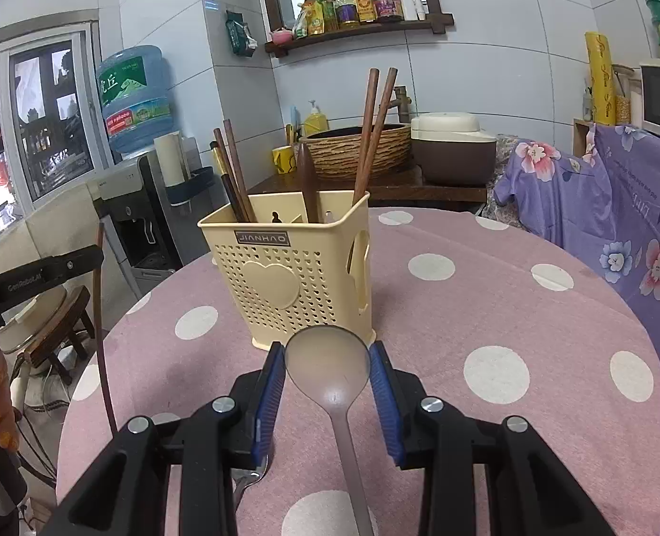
How far into the scene is point (85, 187), counting from the camera?
Answer: 80.1 centimetres
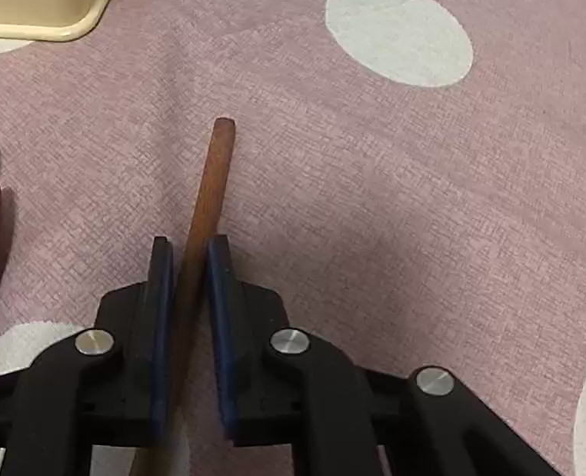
How far into the scene is point (99, 467), counting from the camera?
Answer: 10.5 centimetres
